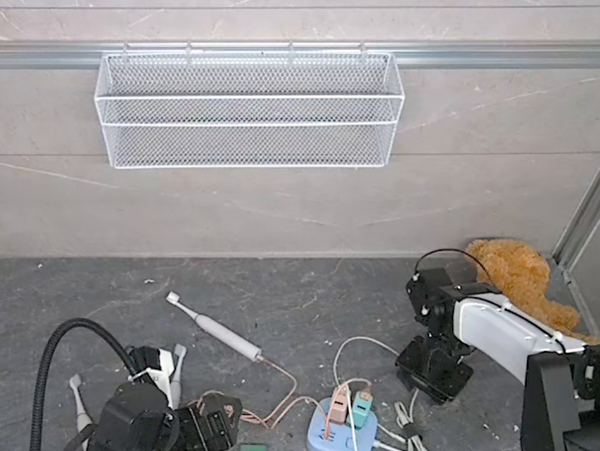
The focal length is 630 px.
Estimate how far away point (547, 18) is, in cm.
91.4
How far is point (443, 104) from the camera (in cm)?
102.0
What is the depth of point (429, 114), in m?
1.031
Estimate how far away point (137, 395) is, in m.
0.638
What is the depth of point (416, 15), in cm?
90.1
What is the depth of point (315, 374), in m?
1.063
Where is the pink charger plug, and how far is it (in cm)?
(339, 404), 93.6 cm
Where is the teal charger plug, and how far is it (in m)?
(363, 403), 0.936 m
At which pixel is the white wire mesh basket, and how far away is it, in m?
(287, 119), 0.900 m
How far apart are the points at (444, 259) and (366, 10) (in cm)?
52.4
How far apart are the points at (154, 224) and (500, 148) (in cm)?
63.8
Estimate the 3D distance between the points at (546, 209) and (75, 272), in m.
0.911
